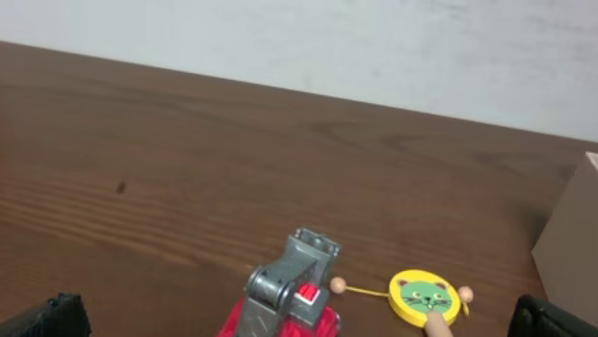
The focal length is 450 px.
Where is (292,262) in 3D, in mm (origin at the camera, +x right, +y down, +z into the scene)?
(-3, 46, 222)

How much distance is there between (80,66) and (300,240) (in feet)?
1.648

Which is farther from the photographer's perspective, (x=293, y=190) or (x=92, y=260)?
(x=293, y=190)

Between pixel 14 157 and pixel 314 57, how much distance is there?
36.5 centimetres

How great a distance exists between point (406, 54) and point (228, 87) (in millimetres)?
237

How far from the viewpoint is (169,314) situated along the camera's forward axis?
290mm

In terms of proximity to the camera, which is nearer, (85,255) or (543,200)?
(85,255)

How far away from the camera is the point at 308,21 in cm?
56.7

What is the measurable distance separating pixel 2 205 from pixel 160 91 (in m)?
0.254

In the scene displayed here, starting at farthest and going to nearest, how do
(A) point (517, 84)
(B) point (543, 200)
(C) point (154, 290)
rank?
(A) point (517, 84) → (B) point (543, 200) → (C) point (154, 290)

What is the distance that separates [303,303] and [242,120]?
335 millimetres

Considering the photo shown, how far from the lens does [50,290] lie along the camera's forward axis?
293 mm

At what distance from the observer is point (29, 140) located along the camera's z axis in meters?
0.437

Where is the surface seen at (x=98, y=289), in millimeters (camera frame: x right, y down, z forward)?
(-136, 82, 299)

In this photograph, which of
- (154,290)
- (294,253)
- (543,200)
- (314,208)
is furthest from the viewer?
(543,200)

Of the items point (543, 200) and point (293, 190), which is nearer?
point (293, 190)

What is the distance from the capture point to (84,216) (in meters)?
0.357

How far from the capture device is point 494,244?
1.284 ft

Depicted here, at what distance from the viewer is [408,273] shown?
0.337m

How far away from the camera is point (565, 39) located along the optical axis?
1.757 feet

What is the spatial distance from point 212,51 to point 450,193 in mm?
363

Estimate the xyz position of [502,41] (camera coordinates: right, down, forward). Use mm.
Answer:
(250, -155, 547)

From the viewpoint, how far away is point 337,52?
0.582 meters
